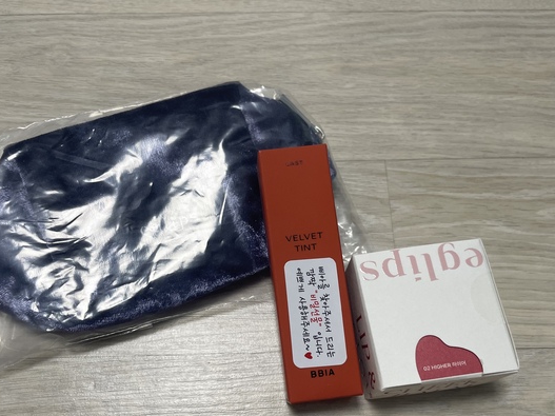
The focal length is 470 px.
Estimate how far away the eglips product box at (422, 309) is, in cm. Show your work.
Endpoints: (354, 329), (502, 306)
True span ≈ 5.5 cm
Span in pixels = √((502 − 354)² + (329 − 306)²) = 150 px
Distance from the camera = focal length × true span ÷ span in pixels = 470 × 5.5 ÷ 150 = 17.2 cm
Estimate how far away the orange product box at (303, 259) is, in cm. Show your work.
Endpoints: (293, 146), (325, 401)
True span ≈ 9.2 cm
Span in pixels = √((325 − 293)² + (401 − 146)²) = 257 px
Distance from the camera = focal length × true span ÷ span in pixels = 470 × 9.2 ÷ 257 = 16.8 cm
